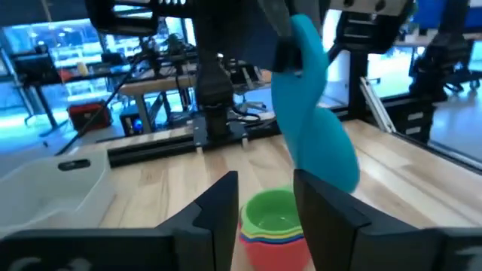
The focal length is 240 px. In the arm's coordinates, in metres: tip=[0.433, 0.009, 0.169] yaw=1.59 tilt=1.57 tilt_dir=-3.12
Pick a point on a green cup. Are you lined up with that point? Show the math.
Green cup: pixel (269, 218)
Going straight down, the gripper lands at: (266, 180)
Gap right in the picture ≈ 0.003 m
Gap up in the picture ≈ 0.139 m (as if seen from straight overhead; perspective puts the point's pixel below the landing spot)
Picture right, in the arm's axes = (cos(yaw), sin(yaw)) = (cos(1.59), sin(1.59)) = (-0.019, 1.000)
Picture up, in the arm's axes = (-sin(yaw), cos(yaw)) = (-1.000, -0.019)
Move = gap right × picture right + gap up × picture up = 0.003 × (-0.019, 1.000) + 0.139 × (-1.000, -0.019) = (-0.139, 0.000) m
Goal = tip + move = (0.433, 0.009) + (-0.139, 0.000) = (0.294, 0.009) m
Length of the move = √((-0.139)² + 0.000²) = 0.139 m
Lined up (within 0.02 m)? 0.139 ≥ 0.02, so no
